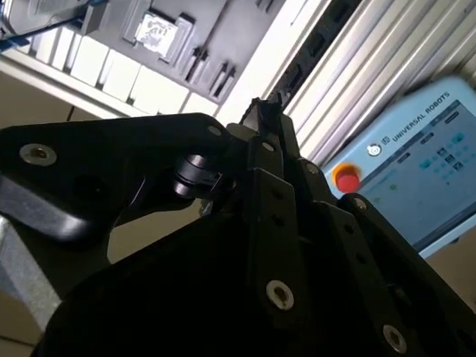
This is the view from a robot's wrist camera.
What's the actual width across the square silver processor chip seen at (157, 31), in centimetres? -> 3.8 centimetres wide.
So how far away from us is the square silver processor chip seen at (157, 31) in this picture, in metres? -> The square silver processor chip seen at (157, 31) sits about 0.372 metres away.
